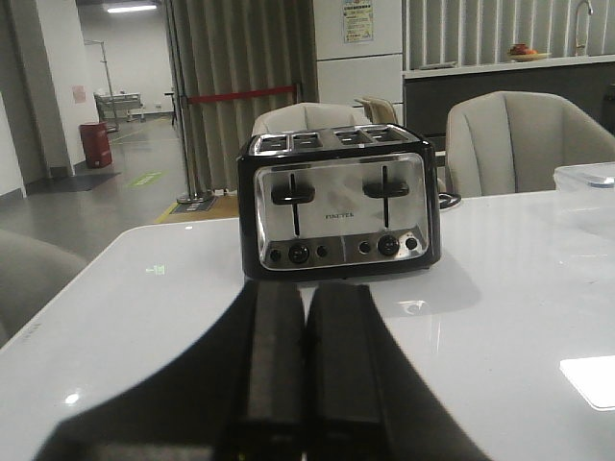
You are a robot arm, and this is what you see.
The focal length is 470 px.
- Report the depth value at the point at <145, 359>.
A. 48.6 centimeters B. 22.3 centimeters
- A
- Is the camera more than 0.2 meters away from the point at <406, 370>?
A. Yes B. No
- B
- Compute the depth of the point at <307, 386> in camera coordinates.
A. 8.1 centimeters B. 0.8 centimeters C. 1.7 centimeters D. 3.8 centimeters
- A
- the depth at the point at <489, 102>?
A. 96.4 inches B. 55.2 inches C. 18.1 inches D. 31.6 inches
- B
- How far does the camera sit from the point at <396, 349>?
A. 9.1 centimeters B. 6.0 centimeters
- A
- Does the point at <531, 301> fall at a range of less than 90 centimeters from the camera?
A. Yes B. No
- A
